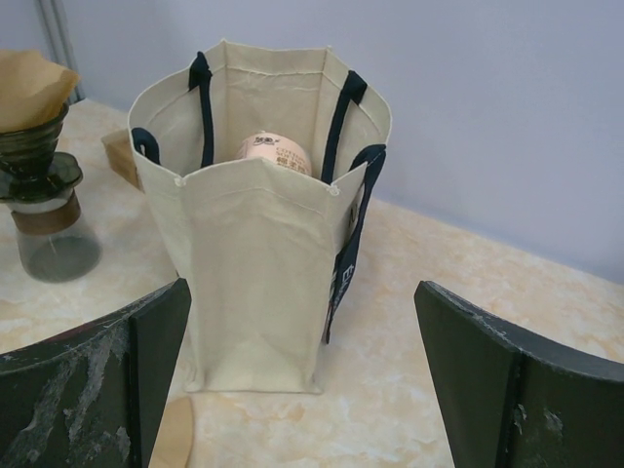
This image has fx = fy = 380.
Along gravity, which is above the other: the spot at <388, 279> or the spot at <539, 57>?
The spot at <539, 57>.

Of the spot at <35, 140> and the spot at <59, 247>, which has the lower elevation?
The spot at <59, 247>.

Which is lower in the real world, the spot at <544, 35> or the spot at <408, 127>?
The spot at <408, 127>.

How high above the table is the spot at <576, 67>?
Roughly 29.0 centimetres.

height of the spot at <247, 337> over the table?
Roughly 5.3 centimetres.

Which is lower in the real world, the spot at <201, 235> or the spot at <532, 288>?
The spot at <532, 288>.

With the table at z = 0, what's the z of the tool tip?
Roughly 29.0 centimetres.

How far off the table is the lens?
Roughly 40.5 centimetres.

